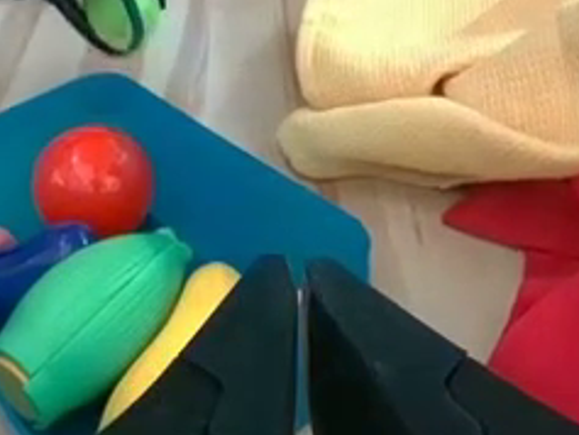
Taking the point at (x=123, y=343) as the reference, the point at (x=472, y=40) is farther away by 5.3in.
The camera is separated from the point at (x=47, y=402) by 10.4in.
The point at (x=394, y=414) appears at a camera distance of 2.7in.
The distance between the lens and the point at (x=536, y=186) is 13.4in.
